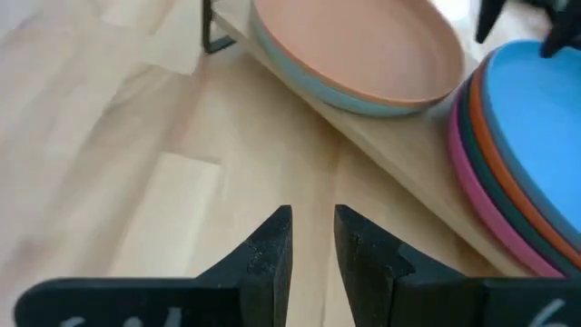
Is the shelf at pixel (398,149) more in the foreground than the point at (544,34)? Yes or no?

yes

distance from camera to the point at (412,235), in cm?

23.1 cm

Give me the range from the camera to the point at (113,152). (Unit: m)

0.200 m

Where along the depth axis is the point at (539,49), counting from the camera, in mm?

239 mm

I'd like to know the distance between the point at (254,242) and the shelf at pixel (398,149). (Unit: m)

0.164 m

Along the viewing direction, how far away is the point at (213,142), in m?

0.225 m

